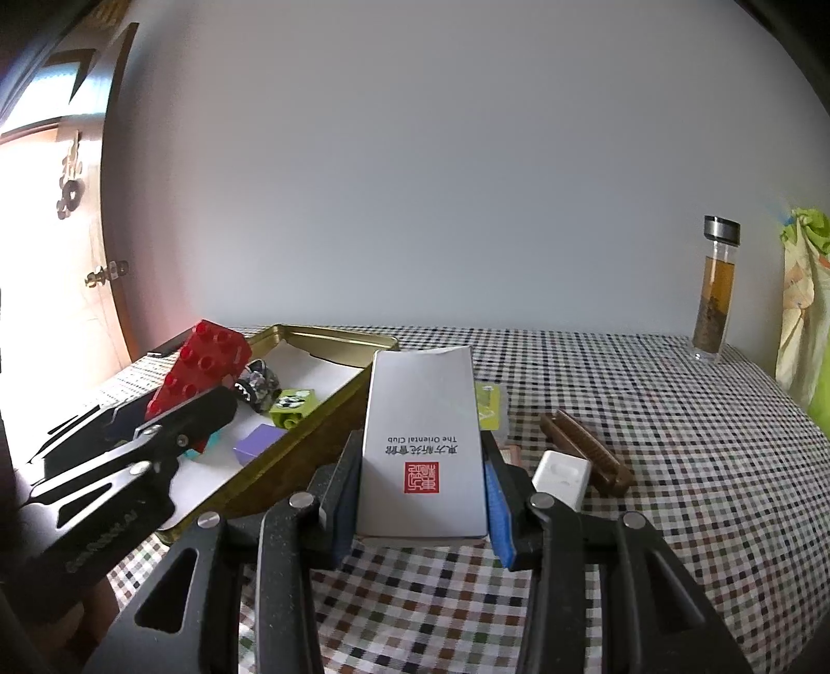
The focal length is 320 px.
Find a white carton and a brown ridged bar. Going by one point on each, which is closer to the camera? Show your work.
White carton: pixel (423, 441), depth ≈ 9.8 cm
Brown ridged bar: pixel (586, 451), depth ≈ 19.8 cm
Depths: 9.8 < 19.8
Answer: white carton
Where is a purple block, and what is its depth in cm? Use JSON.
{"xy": [257, 441], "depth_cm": 21.1}
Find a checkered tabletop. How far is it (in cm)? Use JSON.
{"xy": [675, 441], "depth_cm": 20.3}
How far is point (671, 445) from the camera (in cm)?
20.1
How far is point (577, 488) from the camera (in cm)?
16.3
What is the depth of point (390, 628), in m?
0.111
